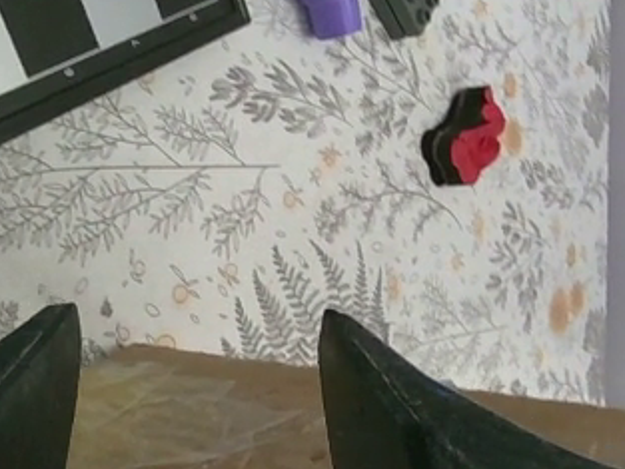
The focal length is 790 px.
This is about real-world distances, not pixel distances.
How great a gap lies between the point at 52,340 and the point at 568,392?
0.635 metres

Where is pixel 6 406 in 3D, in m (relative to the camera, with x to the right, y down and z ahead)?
(-0.038, 0.021, 0.093)

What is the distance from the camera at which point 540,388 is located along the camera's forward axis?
64.7cm

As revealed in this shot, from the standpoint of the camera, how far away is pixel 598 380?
2.454 feet

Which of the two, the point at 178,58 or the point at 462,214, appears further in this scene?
the point at 462,214

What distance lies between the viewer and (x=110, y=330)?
1.029 feet

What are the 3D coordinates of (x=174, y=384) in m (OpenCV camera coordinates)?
(-0.049, 0.053, 0.275)

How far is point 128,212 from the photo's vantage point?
1.058 feet

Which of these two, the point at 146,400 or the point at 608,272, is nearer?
the point at 146,400

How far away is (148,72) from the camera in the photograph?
1.002 feet

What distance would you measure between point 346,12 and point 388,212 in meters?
0.126

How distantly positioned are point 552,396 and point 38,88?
528 mm

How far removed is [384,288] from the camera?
47.4cm

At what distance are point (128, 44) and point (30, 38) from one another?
44 mm

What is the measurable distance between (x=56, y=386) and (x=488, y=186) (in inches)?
19.33

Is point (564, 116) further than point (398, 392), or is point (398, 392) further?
point (564, 116)

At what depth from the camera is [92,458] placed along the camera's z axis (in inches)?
9.11

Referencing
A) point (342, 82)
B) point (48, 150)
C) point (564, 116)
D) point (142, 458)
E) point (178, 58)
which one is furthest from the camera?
point (564, 116)

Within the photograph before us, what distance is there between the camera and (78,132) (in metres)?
0.303

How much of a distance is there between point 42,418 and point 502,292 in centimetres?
51.6

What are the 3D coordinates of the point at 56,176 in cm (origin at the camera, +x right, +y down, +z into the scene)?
(-9.9, -2.3, 29.5)

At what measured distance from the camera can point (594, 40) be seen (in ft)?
2.478

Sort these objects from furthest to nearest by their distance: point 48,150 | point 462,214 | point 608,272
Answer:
point 608,272
point 462,214
point 48,150
